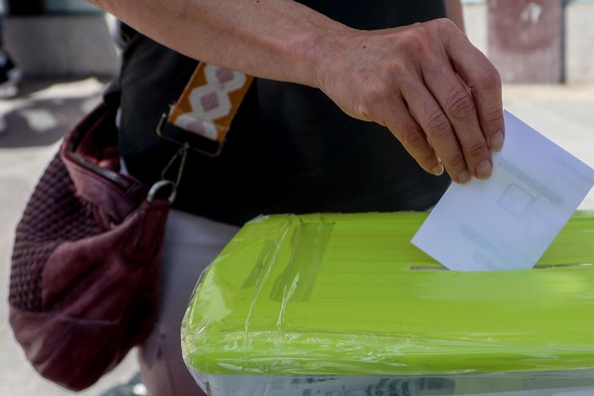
- Along whichever side is longest, how long is the burgundy handbag?
- 1.2ft
- Figure out the length of the metal clasp on strap seen at (188, 140).
- 0.2ft
- How much distance separates the camera from the metal clasp on strap seen at (188, 140)?
- 4.6ft
